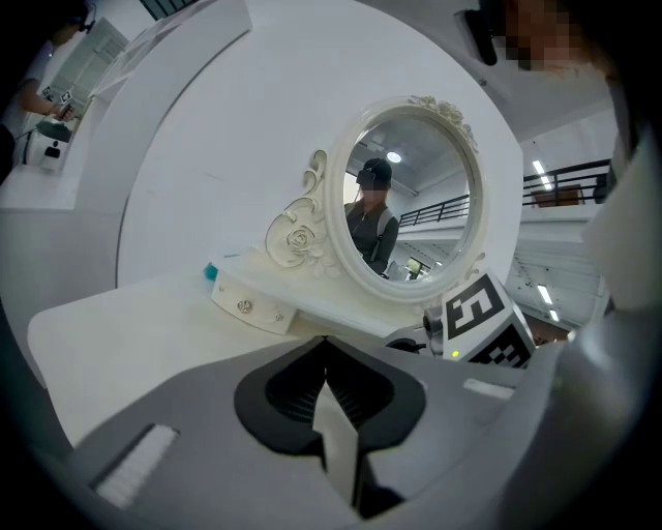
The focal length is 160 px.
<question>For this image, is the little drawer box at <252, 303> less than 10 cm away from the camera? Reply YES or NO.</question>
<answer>NO.</answer>
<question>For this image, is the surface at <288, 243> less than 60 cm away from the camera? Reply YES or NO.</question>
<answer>YES.</answer>
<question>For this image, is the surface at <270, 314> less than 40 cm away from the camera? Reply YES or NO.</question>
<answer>YES.</answer>
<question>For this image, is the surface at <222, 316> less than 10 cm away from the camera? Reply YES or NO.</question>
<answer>NO.</answer>
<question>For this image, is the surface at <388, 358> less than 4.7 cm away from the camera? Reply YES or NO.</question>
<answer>NO.</answer>
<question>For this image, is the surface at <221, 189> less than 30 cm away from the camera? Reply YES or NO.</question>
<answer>NO.</answer>
